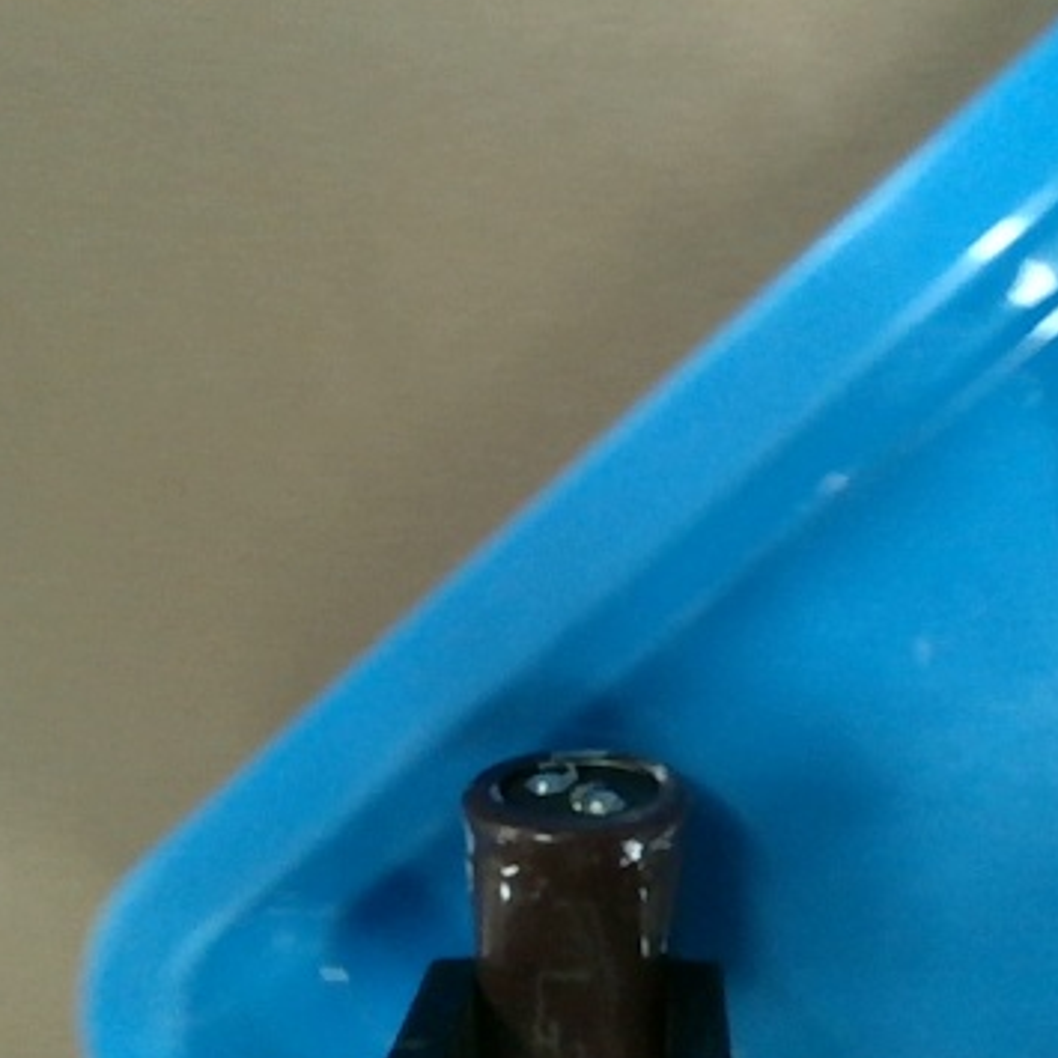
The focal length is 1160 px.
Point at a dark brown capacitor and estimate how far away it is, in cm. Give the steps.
Pixel: (570, 830)
Opposite edges: (484, 999), (660, 999)
Apparent size = 660 − 484 = 176 px
Real size ≈ 2.3 cm
Depth = focal length × real size ÷ apparent size = 1160 × 2.3 ÷ 176 = 15.2 cm
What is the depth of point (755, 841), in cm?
16.7
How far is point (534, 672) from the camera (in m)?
0.14
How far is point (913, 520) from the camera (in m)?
0.15
